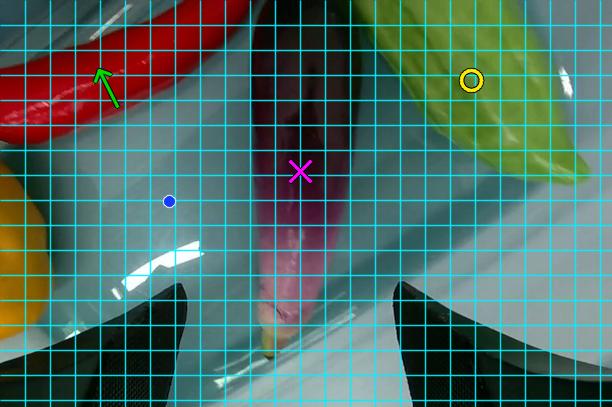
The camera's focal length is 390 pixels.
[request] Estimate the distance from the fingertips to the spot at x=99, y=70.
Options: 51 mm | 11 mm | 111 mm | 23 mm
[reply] 111 mm
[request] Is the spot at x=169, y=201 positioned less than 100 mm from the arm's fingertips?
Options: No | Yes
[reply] Yes
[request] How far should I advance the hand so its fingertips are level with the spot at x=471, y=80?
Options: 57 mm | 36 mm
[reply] 57 mm
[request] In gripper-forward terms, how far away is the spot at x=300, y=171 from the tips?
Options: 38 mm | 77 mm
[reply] 38 mm
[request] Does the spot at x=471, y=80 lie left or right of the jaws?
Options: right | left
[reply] right
